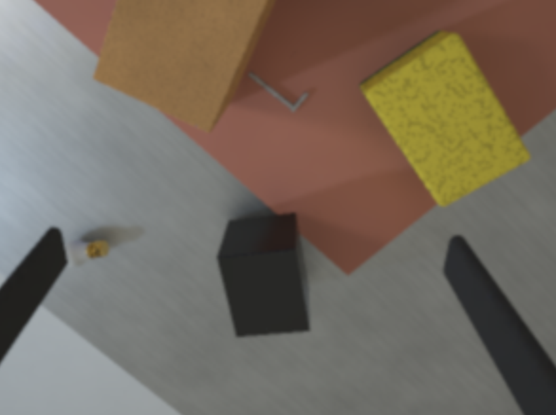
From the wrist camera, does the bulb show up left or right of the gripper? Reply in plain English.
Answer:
Left, as far as I can tell.
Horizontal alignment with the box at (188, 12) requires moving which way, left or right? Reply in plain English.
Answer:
The box at (188, 12)? left.
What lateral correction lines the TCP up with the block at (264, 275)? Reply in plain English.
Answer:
Close to 3 millimeters right.
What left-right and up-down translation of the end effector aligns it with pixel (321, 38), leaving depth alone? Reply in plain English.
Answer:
That's 41 millimeters right and 17 millimeters up.
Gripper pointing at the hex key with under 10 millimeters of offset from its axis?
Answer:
Nope
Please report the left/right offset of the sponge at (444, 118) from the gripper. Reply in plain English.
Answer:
Around 119 millimeters right.
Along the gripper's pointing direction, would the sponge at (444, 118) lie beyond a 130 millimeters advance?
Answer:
Yep
